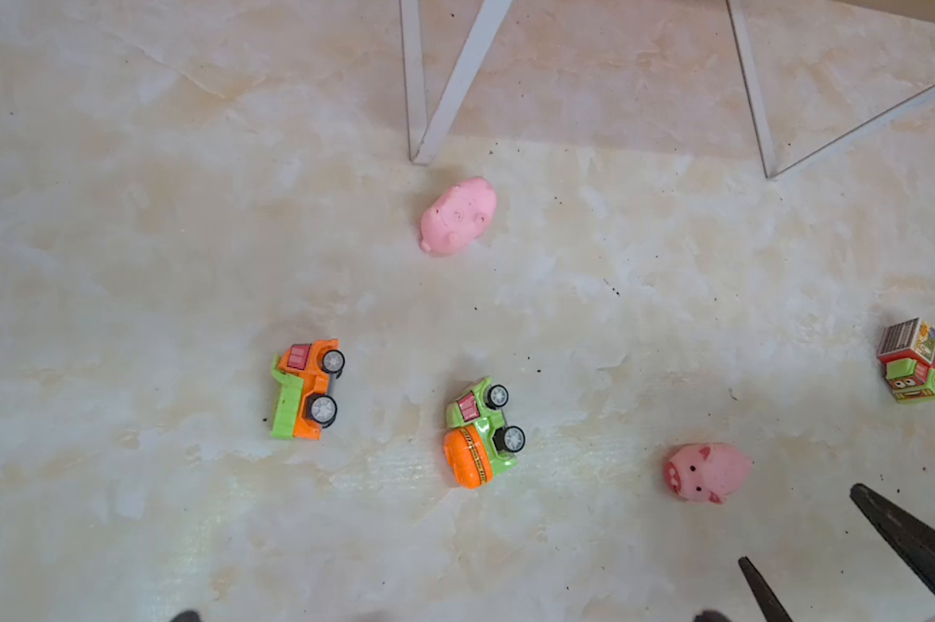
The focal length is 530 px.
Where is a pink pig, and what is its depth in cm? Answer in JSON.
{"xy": [703, 472], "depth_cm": 31.2}
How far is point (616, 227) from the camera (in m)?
0.364
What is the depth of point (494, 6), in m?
0.219
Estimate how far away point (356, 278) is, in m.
0.303
